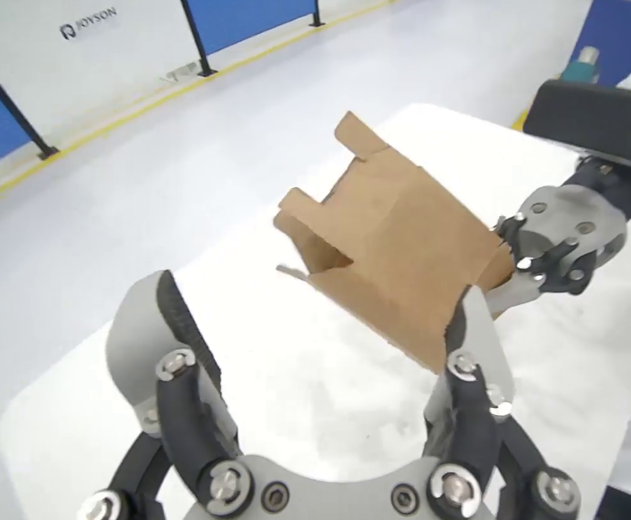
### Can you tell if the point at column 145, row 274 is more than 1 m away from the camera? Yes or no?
Yes.

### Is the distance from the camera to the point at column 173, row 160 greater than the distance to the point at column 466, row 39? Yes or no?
No.

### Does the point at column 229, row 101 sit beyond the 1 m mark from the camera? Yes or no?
Yes.

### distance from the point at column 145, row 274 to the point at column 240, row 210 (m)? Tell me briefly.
roughly 0.53 m

